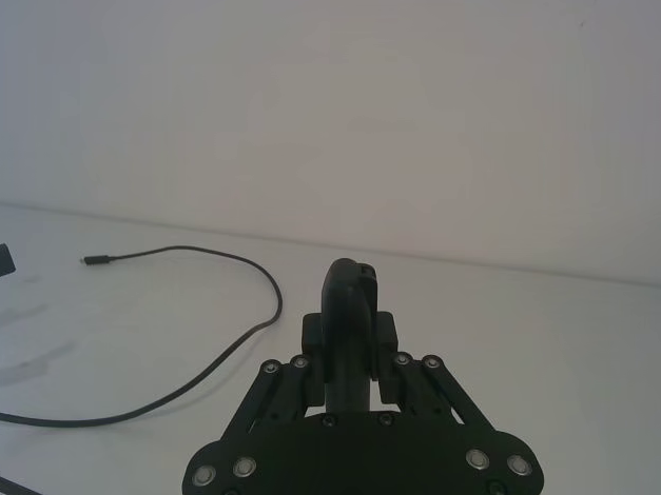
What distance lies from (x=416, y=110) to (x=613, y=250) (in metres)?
0.288

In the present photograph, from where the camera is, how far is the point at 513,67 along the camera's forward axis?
425 millimetres

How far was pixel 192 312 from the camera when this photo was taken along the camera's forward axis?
446 mm

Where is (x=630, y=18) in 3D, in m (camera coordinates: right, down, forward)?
(0.280, -0.214, 0.385)

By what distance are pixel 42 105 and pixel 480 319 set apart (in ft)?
2.142

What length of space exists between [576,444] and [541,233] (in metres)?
0.270

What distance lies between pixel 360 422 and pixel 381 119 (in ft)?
1.388

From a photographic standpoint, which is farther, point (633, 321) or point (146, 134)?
point (146, 134)

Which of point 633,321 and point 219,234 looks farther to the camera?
point 219,234

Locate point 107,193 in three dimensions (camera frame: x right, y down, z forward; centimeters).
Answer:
(-34.7, -8.4, 64.1)

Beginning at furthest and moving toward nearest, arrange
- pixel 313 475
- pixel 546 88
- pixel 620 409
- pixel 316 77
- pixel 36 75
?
1. pixel 36 75
2. pixel 316 77
3. pixel 546 88
4. pixel 620 409
5. pixel 313 475

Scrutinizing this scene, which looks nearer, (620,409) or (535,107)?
(620,409)

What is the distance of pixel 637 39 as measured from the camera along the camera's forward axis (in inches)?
15.40

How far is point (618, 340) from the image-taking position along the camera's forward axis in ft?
1.327

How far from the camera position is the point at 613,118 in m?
0.426

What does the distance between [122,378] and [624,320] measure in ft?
1.633

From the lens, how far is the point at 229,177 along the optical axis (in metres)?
0.573

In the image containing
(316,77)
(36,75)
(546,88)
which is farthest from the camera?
(36,75)

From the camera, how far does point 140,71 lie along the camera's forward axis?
0.529 m

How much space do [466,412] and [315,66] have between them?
43.6cm

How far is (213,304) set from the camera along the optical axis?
45.8 cm

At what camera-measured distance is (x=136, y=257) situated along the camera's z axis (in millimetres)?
557

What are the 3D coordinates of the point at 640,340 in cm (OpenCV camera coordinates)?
(30.5, 9.2, 40.5)
